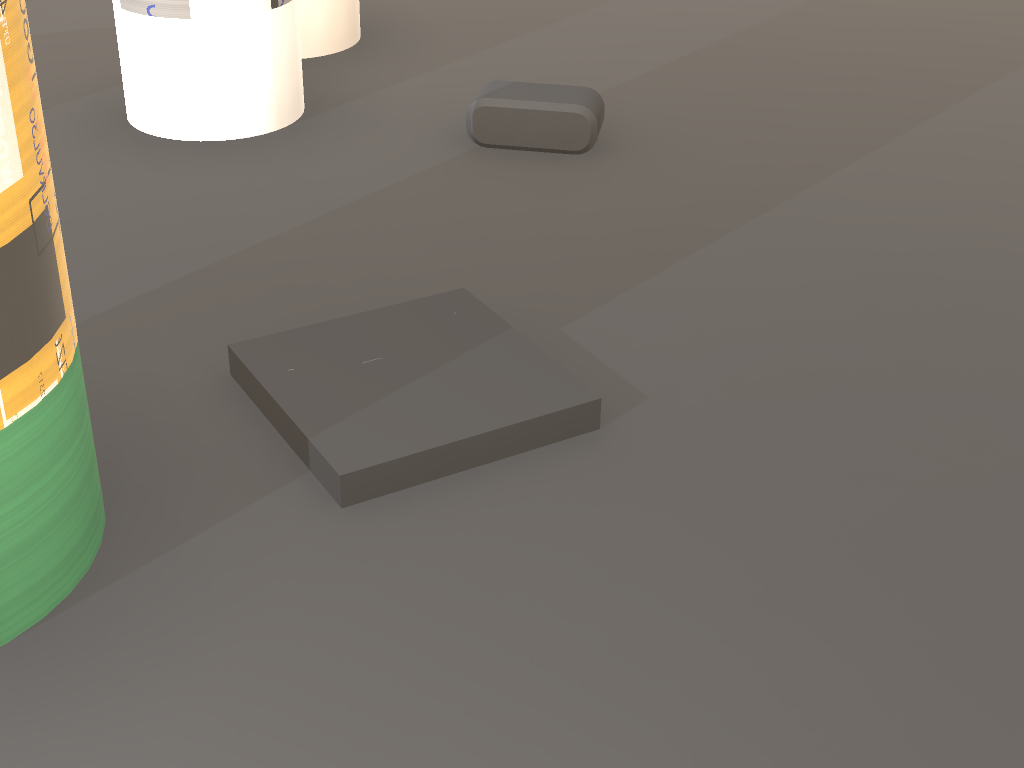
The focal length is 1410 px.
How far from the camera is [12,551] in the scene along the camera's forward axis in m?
0.24

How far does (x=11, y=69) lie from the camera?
218 mm

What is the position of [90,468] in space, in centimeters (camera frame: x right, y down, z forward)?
(-7.9, 1.6, 26.3)

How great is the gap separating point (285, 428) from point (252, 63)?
19.2 centimetres

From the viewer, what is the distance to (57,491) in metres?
0.25

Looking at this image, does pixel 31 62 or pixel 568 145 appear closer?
pixel 31 62

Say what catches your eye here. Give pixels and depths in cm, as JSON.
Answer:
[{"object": "charger", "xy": [535, 117], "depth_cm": 44.8}]

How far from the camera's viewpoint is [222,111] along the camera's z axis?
45.6 centimetres

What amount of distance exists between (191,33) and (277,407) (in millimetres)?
188

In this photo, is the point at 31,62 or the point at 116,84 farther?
the point at 116,84

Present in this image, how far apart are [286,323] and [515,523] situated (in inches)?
3.97

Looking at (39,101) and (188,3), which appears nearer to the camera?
(39,101)

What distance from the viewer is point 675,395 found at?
322 millimetres

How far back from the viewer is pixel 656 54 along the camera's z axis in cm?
55.0

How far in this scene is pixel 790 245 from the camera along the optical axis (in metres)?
0.40

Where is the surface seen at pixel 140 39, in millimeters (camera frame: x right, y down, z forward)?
(-118, -109, 448)

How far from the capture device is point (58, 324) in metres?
0.24

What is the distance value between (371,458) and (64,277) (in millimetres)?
70
